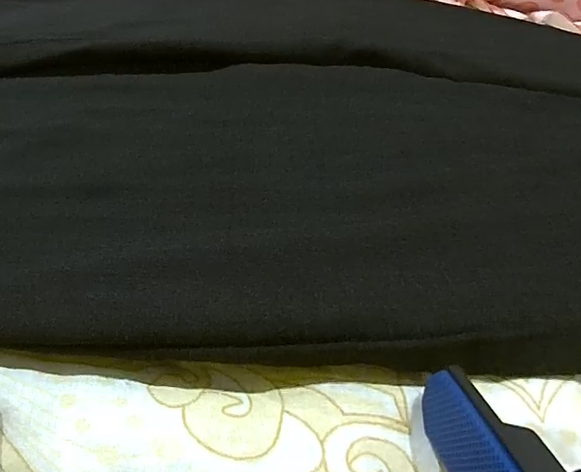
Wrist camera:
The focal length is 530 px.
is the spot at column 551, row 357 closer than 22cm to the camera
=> Yes.
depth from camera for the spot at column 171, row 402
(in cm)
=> Roughly 10.7cm.
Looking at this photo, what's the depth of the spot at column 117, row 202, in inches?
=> Roughly 6.0in.
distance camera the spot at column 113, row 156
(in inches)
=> Roughly 6.9in.
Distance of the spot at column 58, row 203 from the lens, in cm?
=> Roughly 15.2cm.
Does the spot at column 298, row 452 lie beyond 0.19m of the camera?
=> No.
